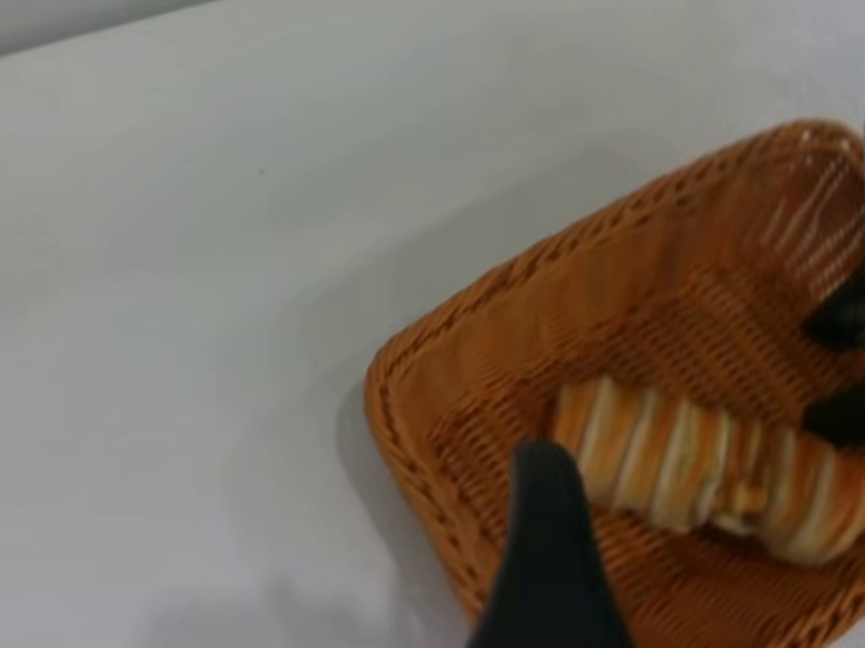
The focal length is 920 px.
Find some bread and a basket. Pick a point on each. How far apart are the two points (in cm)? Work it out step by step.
Bread: pixel (687, 452), depth ≈ 43.6 cm
Basket: pixel (432, 420), depth ≈ 47.2 cm
Difference in the image plane ≈ 11.9 cm
Depth difference = 47.2 − 43.6 = 3.6 cm
Distance = √(difference in the image plane² + depth difference²) = √(11.9² + 3.6²) = 12.4 cm
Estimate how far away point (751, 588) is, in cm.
43.9
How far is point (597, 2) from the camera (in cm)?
62.1
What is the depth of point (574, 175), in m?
0.57
